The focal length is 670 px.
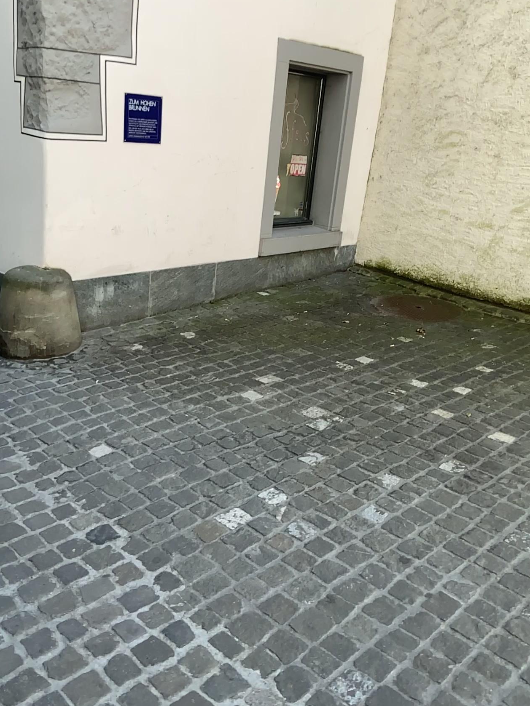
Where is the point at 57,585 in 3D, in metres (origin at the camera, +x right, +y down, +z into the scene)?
(-0.62, 0.70, 2.05)

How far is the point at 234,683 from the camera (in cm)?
173

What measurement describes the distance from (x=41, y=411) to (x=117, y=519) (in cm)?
101

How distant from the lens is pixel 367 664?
1797mm

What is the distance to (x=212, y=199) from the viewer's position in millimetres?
4713

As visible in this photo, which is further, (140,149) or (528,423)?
(140,149)

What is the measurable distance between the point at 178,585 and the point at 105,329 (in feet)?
8.18

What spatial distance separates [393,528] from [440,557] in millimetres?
202

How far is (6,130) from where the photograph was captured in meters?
4.21

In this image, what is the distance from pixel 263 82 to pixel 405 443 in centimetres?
297

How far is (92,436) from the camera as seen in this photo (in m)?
2.97

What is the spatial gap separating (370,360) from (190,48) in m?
2.25

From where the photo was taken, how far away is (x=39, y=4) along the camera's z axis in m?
3.58

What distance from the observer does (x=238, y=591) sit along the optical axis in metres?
2.06

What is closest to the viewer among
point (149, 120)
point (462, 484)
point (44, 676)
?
point (44, 676)

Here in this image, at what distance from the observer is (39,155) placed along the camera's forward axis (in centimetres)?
376

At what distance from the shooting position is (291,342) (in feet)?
14.0

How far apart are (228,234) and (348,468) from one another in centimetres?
261

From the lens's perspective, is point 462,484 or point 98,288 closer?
point 462,484

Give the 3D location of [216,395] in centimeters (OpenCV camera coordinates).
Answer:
(-25, 22, 343)

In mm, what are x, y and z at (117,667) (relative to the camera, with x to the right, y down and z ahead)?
(-379, 810, 1766)

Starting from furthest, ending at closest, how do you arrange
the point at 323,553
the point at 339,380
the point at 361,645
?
the point at 339,380, the point at 323,553, the point at 361,645

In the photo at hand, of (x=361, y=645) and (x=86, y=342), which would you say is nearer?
(x=361, y=645)
